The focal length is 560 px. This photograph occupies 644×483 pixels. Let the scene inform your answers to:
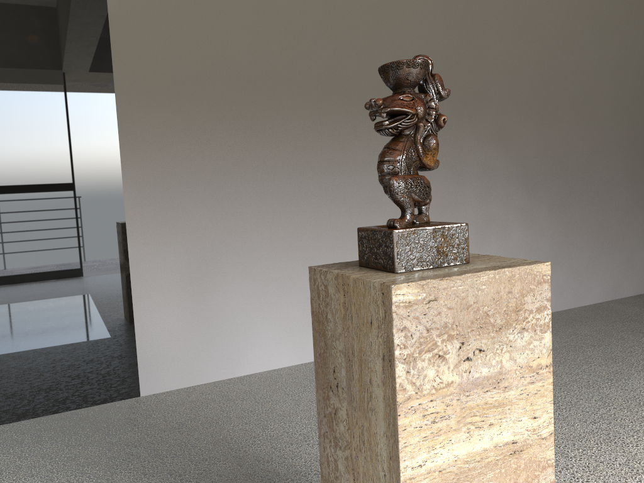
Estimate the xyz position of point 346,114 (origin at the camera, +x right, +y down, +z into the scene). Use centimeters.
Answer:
(12, -60, 278)

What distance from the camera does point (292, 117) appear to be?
2.65 m

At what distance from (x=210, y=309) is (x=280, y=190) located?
637mm

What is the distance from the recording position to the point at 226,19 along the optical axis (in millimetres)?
2487

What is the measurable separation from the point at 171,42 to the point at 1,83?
680 millimetres

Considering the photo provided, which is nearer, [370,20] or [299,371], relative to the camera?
[299,371]

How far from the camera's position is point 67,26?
221 cm

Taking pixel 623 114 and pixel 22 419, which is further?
pixel 623 114

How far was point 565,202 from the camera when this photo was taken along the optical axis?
3495mm

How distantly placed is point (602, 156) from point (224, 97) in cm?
253

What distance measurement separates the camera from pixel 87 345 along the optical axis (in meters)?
2.30

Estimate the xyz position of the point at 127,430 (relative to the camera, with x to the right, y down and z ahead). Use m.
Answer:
(-0.72, 0.72, 2.05)

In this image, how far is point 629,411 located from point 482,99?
72.4 inches

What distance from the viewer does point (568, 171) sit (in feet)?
11.5

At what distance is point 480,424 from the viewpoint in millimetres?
906

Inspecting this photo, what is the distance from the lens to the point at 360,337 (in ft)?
3.00

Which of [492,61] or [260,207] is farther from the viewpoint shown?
[492,61]

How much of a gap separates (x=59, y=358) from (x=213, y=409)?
2.17 ft

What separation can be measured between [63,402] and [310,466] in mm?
1158

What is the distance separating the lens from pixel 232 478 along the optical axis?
1.66 metres

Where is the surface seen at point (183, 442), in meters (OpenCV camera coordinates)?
(-0.48, 0.71, 1.93)

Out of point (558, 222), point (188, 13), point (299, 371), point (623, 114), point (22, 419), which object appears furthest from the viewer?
point (623, 114)

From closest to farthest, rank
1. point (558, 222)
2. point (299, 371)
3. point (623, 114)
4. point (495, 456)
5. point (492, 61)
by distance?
point (495, 456) → point (299, 371) → point (492, 61) → point (558, 222) → point (623, 114)
